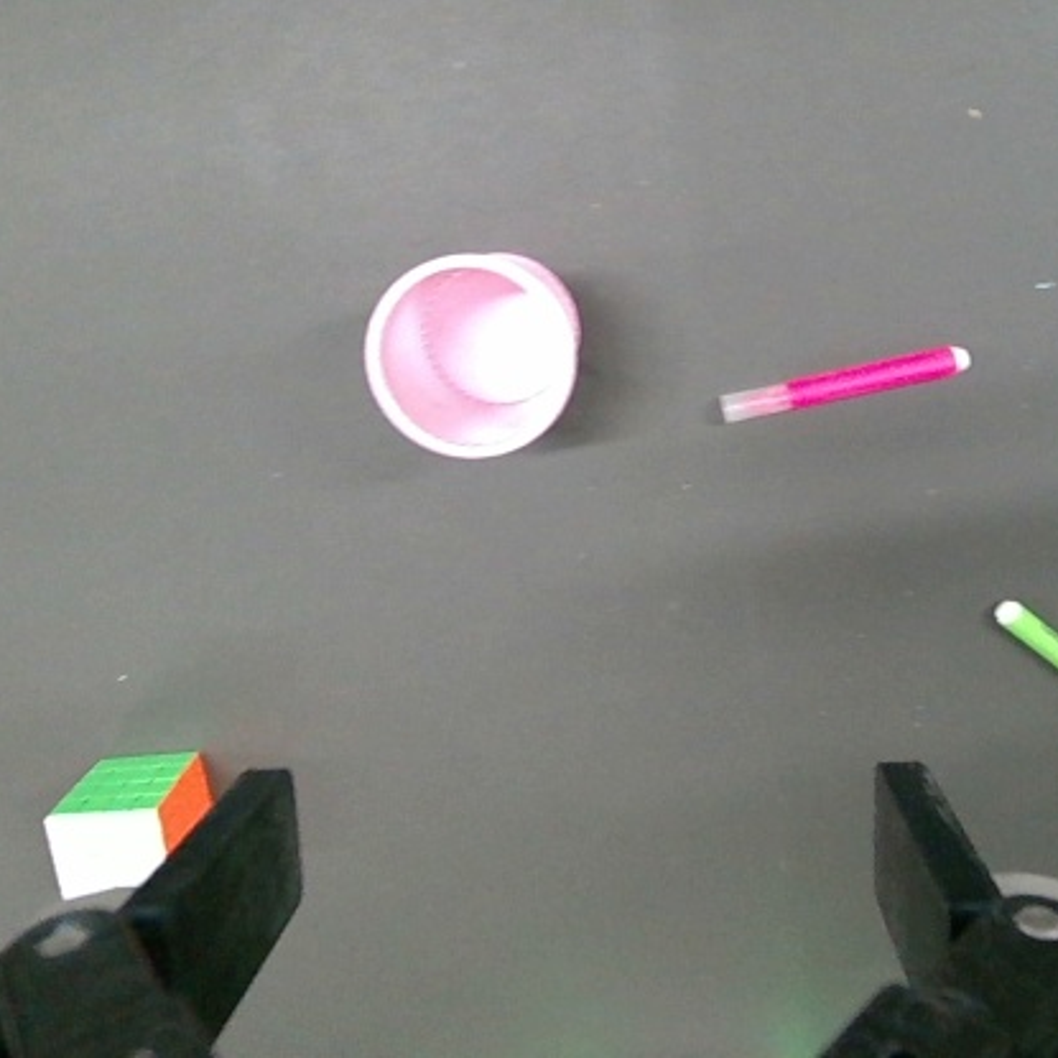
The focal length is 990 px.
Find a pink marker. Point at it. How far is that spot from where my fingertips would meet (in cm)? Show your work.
Where the fingertips would meet: pixel (590, 830), depth ≈ 16.4 cm
Pink marker: pixel (942, 363), depth ≈ 53.2 cm
Forward = object depth − fingertip depth = 53.2 − 16.4 = 36.8 cm
Right of the fingertips ≈ 16.6 cm
Down from the fingertips ≈ -11.3 cm
Distance = √(forward² + right² + down²) = √(36.8² + 16.6² + (-11.3)²) = 41.9 cm
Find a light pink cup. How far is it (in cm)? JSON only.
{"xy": [472, 337], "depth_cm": 52.6}
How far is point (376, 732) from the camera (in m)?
0.59
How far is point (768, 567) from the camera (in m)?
0.57
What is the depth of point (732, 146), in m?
0.51
